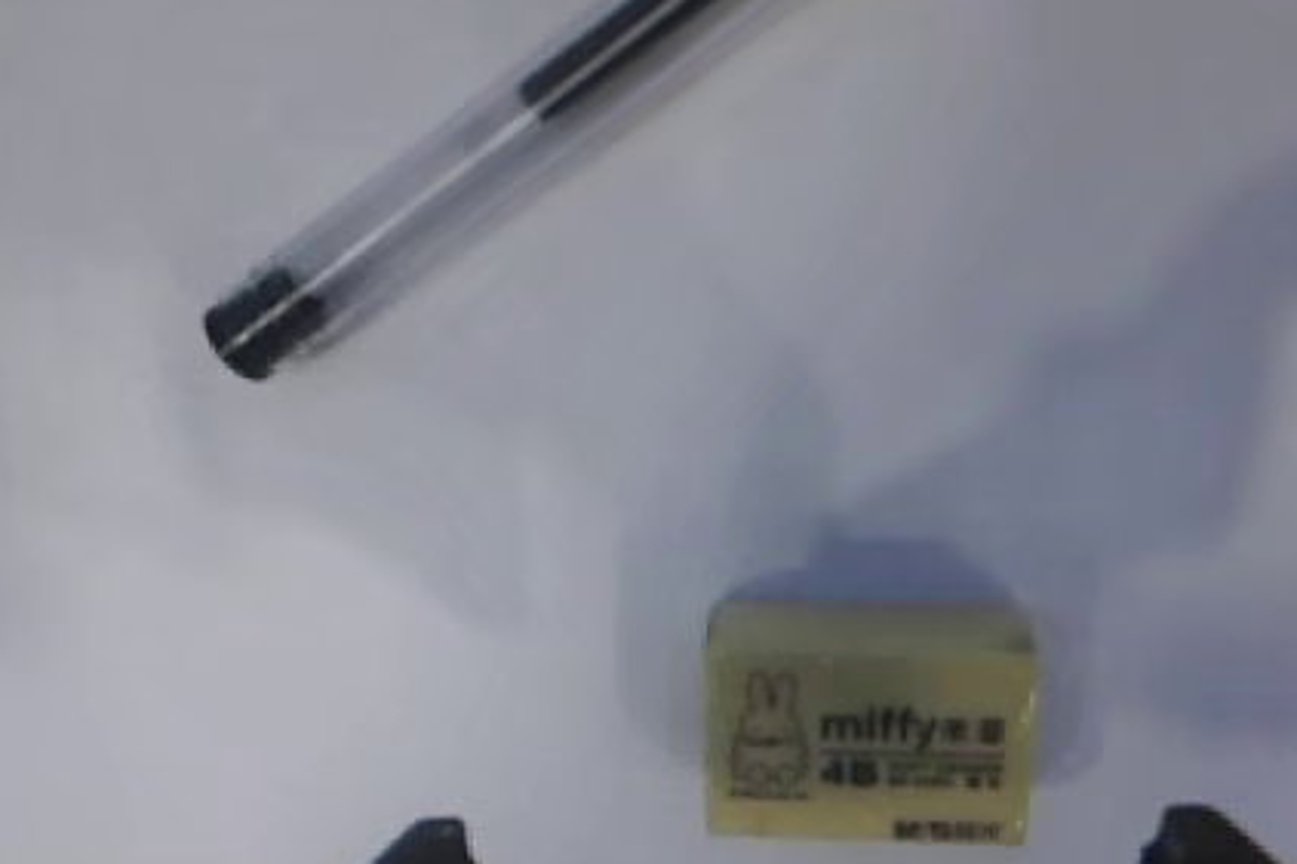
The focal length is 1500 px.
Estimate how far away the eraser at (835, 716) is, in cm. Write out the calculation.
Physical size ≈ 3.2 cm
Edge pixels: (706, 712), (1037, 723)
Size in pixels = √((1037 − 706)² + (723 − 712)²) = 331 px
Distance = focal length × physical size / size in pixels = 1500 × 3.2 / 331 = 14.5 cm
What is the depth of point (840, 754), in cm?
14.5
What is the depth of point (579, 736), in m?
0.160
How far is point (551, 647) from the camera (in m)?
0.156
